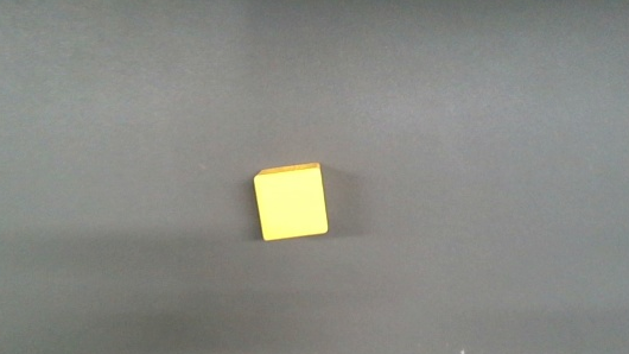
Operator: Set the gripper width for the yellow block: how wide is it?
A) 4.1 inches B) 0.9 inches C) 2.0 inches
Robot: C
